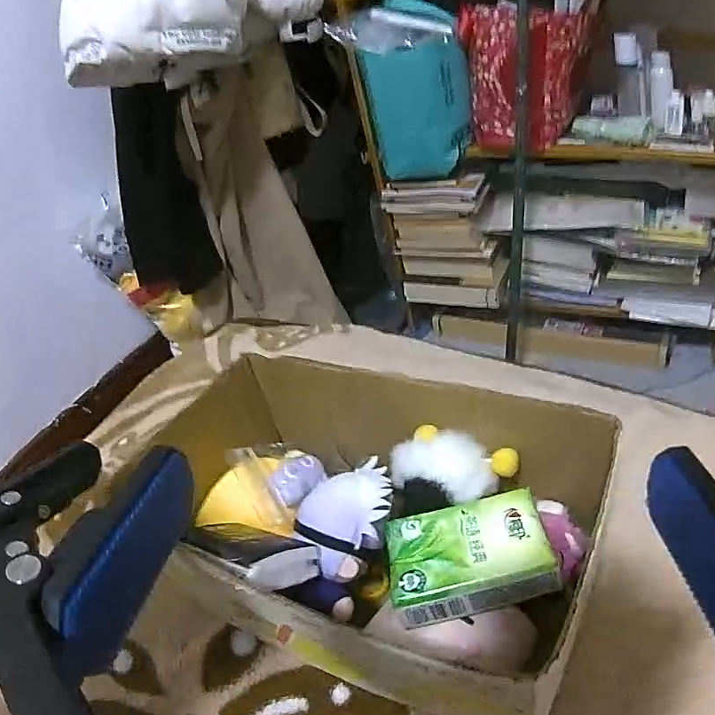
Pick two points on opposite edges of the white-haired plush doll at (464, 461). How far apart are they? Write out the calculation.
Real size ≈ 6.8 cm
Edges: (392, 475), (515, 452)
Size in pixels = √((515 − 392)² + (475 − 452)²) = 125 px
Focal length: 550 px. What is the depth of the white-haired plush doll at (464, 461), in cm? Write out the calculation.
Distance = focal length × real size / size in pixels = 550 × 6.8 / 125 = 29.9 cm
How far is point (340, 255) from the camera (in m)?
1.24
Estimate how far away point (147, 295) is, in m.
1.08
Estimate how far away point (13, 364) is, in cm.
96.1
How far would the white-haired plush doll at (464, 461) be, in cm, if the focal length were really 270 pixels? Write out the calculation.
Distance = focal length × real size / size in pixels = 270 × 6.8 / 125 = 14.7 cm
